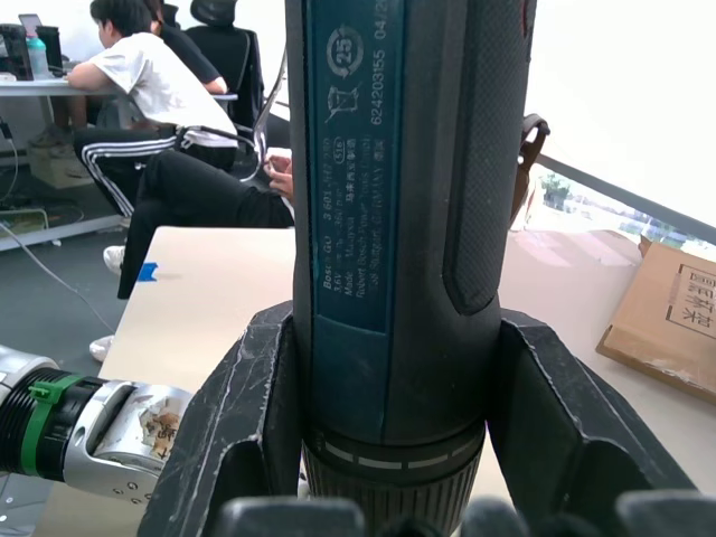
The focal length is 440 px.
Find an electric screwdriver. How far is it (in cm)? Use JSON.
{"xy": [404, 167], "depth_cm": 5.9}
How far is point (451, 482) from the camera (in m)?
0.08
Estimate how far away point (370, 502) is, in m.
0.08
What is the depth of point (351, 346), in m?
0.07
